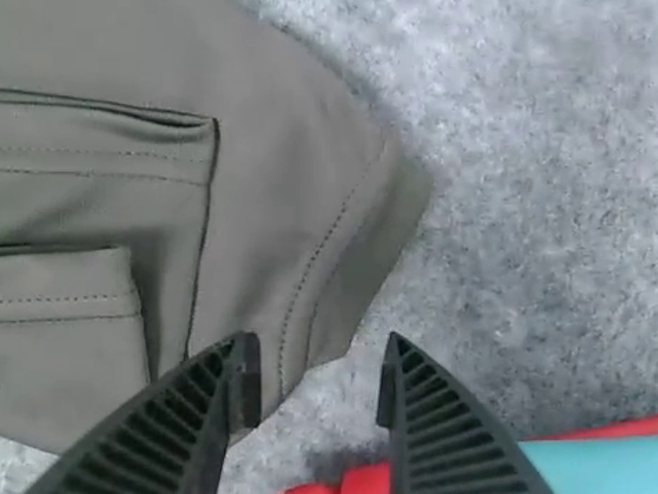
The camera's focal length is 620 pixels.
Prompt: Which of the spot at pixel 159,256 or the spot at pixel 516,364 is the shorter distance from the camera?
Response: spot at pixel 159,256

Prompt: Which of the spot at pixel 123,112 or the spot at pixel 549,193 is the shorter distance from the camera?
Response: spot at pixel 123,112

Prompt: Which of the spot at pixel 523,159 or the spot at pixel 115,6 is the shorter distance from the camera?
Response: spot at pixel 115,6

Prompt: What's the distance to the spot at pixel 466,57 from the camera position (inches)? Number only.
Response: 8.0

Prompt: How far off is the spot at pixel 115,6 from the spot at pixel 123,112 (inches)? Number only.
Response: 1.2

